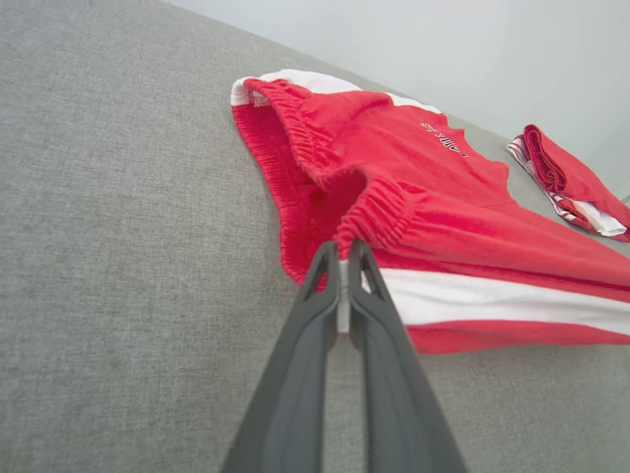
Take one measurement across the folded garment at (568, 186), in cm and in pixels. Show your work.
Physical size: about 19.9 cm
Endpoints: (518, 135), (624, 242)
Apparent size = sqrt((624 - 518)^2 + (242 - 135)^2) = 151 px
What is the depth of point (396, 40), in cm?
51.6
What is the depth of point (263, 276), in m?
0.158
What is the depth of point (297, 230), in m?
0.170
